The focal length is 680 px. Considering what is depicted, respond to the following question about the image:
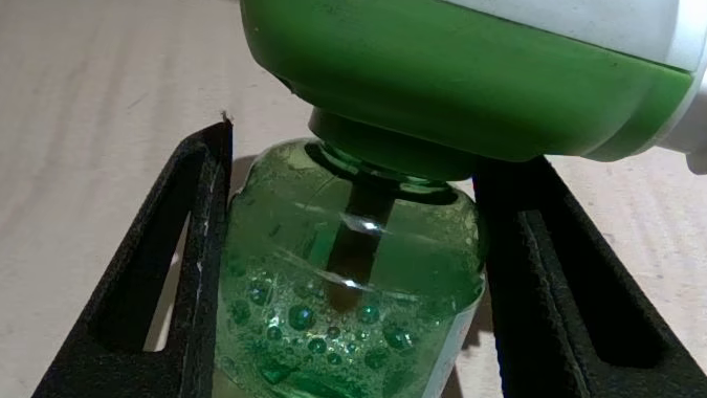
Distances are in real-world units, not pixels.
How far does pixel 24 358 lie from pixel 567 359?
0.097 metres

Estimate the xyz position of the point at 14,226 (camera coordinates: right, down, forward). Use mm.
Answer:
(-74, 6, 143)

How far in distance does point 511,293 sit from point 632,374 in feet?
0.088

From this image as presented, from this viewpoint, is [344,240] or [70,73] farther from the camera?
[70,73]

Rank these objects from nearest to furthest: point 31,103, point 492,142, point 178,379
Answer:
point 178,379
point 492,142
point 31,103

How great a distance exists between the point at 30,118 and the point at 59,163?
17 mm

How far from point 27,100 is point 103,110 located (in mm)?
19

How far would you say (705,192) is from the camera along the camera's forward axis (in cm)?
19.7

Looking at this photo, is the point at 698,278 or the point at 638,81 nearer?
the point at 638,81

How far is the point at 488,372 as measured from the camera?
14.6 cm

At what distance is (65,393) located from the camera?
2.92 inches

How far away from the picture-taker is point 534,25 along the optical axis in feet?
0.301

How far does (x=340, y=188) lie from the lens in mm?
111

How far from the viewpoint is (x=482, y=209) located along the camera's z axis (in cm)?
11.9

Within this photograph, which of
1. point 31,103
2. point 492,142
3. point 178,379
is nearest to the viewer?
point 178,379

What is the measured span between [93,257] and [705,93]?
0.384 ft

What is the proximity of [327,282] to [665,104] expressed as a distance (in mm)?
56

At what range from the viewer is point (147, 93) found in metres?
0.178

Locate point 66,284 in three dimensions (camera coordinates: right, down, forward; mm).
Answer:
(-59, 18, 136)

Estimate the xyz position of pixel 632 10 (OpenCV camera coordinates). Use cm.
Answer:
(3.7, -2.5, 9.3)

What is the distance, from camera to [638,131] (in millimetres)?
104

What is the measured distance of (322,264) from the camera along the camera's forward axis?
4.29 inches

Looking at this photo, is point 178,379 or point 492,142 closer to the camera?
point 178,379
